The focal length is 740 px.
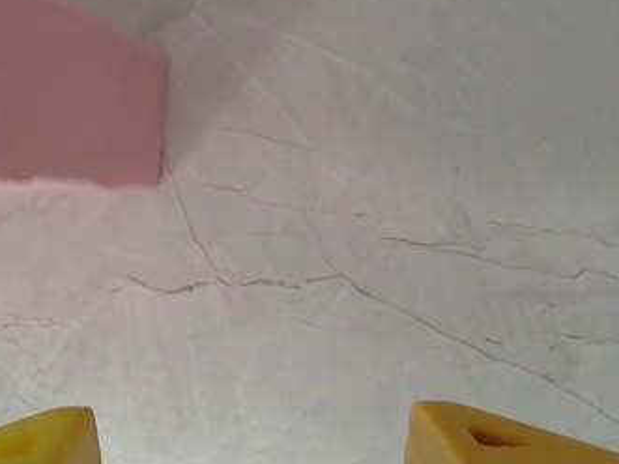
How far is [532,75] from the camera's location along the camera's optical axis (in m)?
0.194

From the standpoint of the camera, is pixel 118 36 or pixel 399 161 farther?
pixel 399 161

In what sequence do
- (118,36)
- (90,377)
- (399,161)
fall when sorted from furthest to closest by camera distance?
(90,377) > (399,161) > (118,36)

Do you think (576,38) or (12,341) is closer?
(576,38)

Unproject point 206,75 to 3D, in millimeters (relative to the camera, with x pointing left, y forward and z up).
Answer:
(30, 212, 46)

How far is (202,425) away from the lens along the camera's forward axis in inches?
8.54

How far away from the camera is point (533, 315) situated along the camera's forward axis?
0.197 meters

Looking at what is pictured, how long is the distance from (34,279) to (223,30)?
9.8 centimetres

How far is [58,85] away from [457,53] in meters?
0.105

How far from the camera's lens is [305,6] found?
0.206m

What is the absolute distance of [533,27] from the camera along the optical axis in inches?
7.63

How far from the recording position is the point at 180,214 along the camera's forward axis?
216mm

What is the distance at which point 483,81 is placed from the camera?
197mm

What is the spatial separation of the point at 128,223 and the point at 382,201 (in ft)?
0.251

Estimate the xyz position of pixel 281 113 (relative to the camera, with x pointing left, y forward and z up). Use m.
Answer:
(0.008, 0.208, 0.034)

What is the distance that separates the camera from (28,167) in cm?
14.8

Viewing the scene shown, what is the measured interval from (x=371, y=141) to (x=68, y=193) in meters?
0.095

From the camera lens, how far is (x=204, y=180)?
0.214 m

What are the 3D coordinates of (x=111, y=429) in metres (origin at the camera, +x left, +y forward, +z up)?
(0.060, 0.223, -0.060)

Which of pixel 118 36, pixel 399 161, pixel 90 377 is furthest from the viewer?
pixel 90 377

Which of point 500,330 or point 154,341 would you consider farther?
point 154,341

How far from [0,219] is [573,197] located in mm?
170
